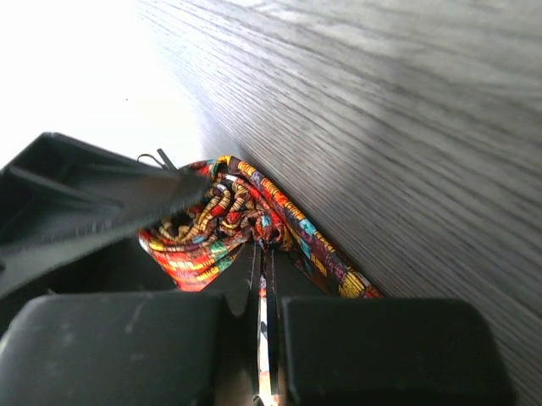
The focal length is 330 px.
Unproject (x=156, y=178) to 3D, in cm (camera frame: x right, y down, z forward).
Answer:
(-4.8, -1.0, 13.7)

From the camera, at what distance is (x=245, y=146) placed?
0.420 ft

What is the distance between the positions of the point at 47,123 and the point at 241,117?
753 millimetres

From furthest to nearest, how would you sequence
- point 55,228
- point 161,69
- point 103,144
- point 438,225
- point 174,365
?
1. point 103,144
2. point 161,69
3. point 55,228
4. point 438,225
5. point 174,365

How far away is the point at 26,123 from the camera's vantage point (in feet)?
2.193

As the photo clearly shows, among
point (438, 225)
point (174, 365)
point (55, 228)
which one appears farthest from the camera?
point (55, 228)

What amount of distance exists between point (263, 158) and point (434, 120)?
0.251 feet

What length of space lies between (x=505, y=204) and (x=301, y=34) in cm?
4.1

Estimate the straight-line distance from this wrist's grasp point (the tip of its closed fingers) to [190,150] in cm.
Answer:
17.9

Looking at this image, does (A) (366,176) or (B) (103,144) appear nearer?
(A) (366,176)

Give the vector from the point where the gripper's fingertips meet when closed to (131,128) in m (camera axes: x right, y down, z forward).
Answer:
(-0.335, -0.197, 0.644)

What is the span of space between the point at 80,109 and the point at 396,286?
2.627 ft

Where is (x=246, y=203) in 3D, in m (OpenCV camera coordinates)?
(-0.010, 0.000, 0.131)

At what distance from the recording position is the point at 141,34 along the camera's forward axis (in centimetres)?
18.7

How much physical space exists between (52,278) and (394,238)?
163 mm

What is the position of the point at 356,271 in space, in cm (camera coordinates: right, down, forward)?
(2.4, 2.0, 9.4)

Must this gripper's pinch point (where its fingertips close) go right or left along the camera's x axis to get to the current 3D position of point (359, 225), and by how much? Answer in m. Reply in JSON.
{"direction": "right", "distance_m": 0.023}

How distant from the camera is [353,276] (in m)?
0.091

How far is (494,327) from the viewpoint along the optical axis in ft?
0.105

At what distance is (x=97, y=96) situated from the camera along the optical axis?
710 mm

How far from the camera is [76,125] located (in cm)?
72.5

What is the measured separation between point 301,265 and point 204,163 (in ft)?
0.205

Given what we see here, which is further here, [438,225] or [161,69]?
[161,69]

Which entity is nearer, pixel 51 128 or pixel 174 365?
pixel 174 365

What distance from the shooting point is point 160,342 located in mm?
32

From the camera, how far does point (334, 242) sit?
10.0 centimetres

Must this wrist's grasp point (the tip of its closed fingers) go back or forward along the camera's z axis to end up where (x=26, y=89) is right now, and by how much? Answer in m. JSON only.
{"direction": "forward", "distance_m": 0.484}
